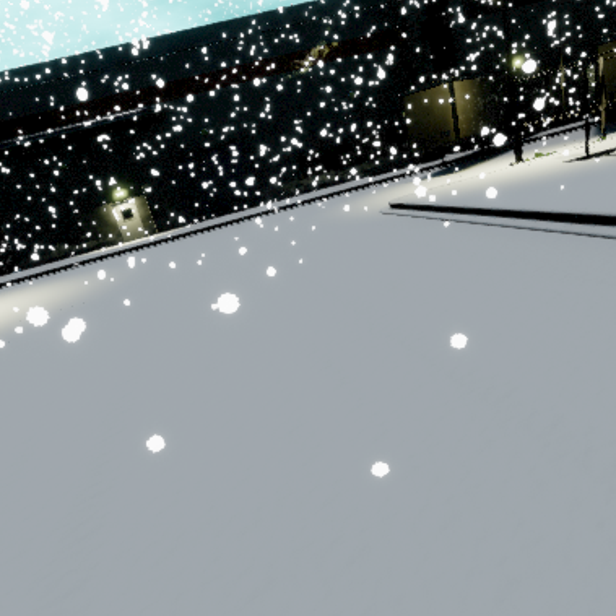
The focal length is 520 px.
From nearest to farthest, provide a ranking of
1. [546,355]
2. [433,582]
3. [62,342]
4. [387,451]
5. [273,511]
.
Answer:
[433,582], [273,511], [387,451], [546,355], [62,342]

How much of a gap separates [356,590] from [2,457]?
5047mm

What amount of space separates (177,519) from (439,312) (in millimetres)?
4657

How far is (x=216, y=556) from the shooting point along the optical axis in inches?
136

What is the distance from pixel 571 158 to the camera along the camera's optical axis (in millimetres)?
18479

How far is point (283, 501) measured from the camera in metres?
3.91

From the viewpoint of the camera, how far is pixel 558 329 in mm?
5837

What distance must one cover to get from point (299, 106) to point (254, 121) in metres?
3.19

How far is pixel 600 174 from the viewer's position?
13727mm

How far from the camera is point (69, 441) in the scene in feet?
19.8

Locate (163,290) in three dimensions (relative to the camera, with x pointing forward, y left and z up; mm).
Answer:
(14733, 4090, 435)

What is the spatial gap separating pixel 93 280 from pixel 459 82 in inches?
744

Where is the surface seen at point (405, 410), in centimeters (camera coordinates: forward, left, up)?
(485, -92, -99)

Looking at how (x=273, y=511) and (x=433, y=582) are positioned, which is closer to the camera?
(x=433, y=582)

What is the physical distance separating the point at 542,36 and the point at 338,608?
4420 centimetres

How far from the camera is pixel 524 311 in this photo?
663cm

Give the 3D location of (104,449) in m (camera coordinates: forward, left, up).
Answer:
(5.57, 2.25, -1.58)

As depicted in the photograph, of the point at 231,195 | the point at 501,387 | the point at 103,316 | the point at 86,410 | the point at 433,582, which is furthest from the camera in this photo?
the point at 231,195

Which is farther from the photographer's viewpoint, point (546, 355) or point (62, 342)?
point (62, 342)

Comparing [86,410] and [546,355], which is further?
[86,410]

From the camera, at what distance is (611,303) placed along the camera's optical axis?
6.21 meters

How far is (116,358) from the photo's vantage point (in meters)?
9.06

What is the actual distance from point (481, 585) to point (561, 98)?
145ft
